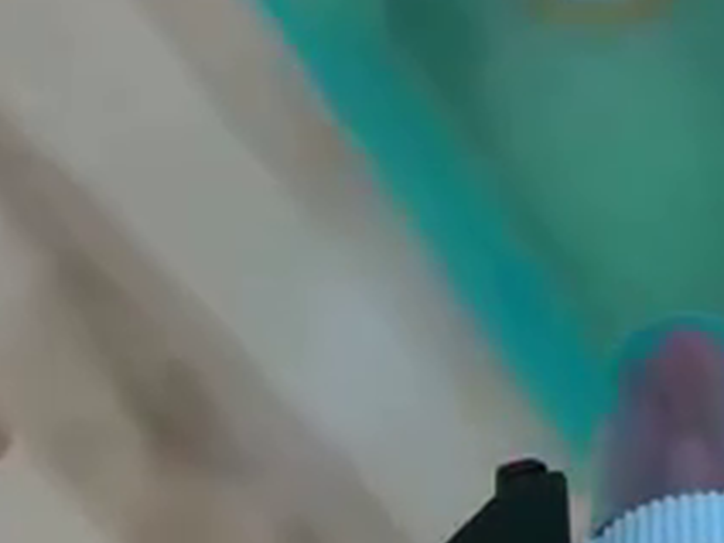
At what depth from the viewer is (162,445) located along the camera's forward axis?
10.88 inches

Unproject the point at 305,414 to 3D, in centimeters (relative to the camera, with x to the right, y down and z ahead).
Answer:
(-1.2, 3.4, 26.8)

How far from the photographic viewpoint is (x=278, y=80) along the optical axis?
264 millimetres

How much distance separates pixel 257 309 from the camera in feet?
0.883

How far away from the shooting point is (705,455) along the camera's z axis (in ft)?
0.341

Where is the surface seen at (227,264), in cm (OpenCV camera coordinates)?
(-2.9, -0.1, 27.0)

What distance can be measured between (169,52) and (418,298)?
78 millimetres

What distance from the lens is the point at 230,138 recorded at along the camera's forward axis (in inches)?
10.52

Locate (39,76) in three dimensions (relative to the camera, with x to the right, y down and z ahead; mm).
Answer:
(-70, -43, 276)

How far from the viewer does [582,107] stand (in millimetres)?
249

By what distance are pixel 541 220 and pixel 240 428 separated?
0.280 feet

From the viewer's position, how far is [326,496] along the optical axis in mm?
269

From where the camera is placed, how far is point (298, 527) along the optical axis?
27.1 centimetres

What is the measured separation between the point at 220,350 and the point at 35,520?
61 millimetres

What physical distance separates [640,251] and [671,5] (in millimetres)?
55

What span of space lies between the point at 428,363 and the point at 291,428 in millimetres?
36

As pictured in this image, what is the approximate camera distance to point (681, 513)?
8.4 cm
